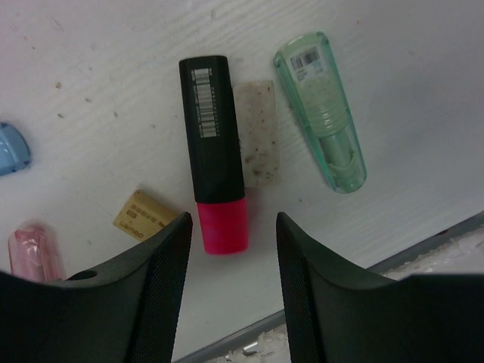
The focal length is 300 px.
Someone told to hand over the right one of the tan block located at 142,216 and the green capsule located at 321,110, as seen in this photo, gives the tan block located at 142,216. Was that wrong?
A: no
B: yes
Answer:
B: yes
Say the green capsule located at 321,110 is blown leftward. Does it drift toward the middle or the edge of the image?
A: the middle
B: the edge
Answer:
A: the middle
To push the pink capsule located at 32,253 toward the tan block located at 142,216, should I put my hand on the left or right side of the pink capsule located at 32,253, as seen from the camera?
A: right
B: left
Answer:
B: left
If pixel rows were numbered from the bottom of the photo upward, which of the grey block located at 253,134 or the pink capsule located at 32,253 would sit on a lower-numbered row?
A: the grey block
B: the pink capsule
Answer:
B: the pink capsule
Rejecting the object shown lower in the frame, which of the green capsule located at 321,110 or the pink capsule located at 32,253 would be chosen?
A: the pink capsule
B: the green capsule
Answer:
B: the green capsule
